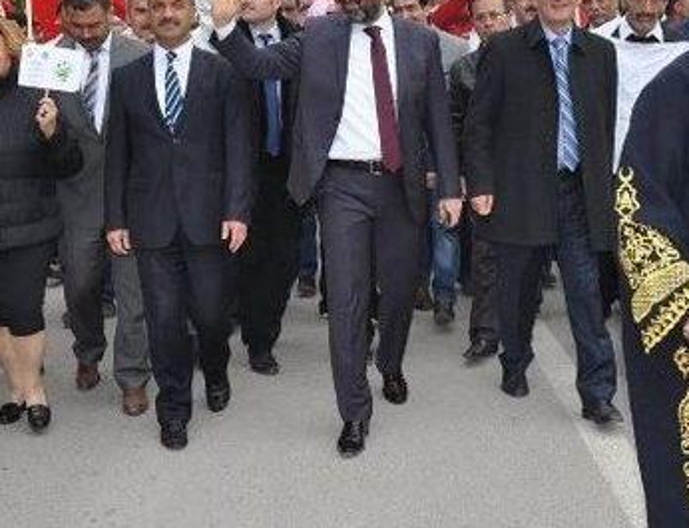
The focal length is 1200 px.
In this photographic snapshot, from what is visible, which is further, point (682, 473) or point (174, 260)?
point (174, 260)

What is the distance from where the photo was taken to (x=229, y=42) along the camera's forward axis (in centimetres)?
500

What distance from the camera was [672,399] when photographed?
2.72m

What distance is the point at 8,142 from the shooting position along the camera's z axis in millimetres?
5279

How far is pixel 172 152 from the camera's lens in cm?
515

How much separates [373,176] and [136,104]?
1.06 meters

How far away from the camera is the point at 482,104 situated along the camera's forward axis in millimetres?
5359

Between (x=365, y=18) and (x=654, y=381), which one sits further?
(x=365, y=18)

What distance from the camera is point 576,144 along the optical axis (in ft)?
17.2

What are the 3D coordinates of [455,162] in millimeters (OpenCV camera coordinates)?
(475, -437, 5154)

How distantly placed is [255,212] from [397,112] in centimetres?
150

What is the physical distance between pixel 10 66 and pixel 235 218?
1207mm

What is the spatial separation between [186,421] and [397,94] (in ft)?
5.40

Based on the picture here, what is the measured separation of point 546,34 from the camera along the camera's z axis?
208 inches

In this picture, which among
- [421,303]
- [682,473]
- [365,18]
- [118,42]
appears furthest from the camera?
[421,303]

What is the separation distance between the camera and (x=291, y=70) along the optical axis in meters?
5.12

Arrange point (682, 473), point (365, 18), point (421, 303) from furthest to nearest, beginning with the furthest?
1. point (421, 303)
2. point (365, 18)
3. point (682, 473)

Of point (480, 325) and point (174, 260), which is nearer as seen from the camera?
point (174, 260)

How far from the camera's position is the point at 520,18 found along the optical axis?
25.3 ft

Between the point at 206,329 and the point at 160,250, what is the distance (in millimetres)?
456

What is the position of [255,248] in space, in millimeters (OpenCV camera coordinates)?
(-454, -83, 6274)

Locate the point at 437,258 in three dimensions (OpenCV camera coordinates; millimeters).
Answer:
(552, -36, 7156)

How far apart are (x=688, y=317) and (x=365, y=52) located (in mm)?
2840
